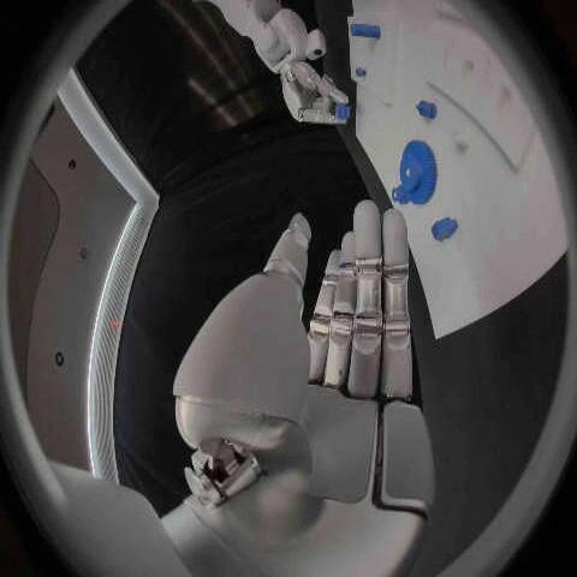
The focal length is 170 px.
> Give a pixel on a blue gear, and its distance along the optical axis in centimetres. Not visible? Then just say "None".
[415, 172], 13 centimetres
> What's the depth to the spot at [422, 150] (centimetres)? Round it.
12 centimetres
